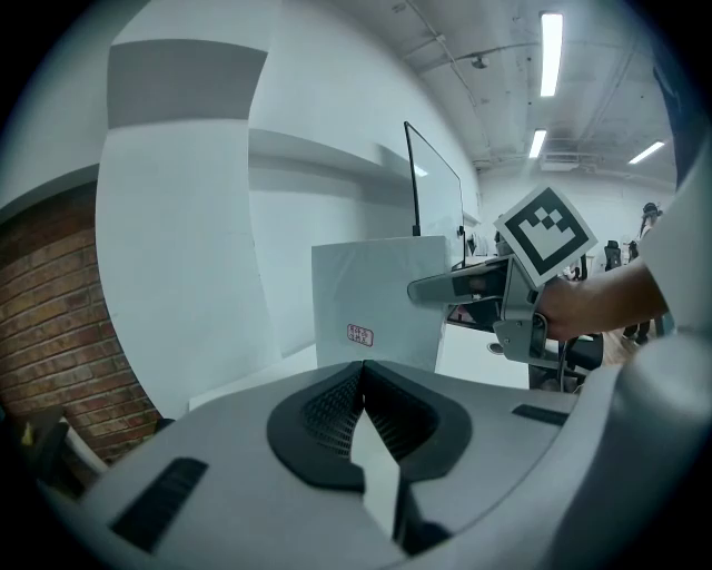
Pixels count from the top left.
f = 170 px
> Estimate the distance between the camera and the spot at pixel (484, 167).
3281 millimetres
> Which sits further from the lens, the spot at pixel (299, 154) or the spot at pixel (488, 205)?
the spot at pixel (488, 205)
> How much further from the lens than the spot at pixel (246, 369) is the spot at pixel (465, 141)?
2010 millimetres
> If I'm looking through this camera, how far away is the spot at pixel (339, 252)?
266 millimetres
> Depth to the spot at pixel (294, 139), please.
459 millimetres
